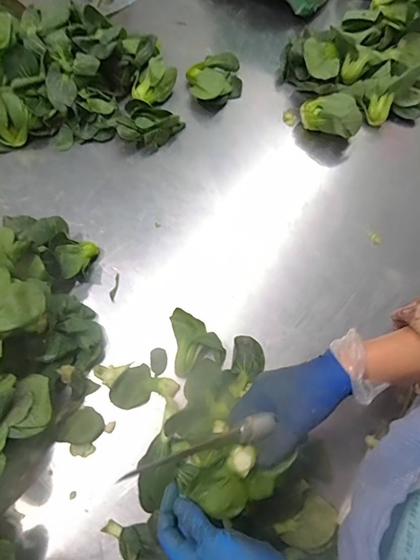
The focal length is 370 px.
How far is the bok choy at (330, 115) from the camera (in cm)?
64.1
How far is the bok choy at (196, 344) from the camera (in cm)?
50.0
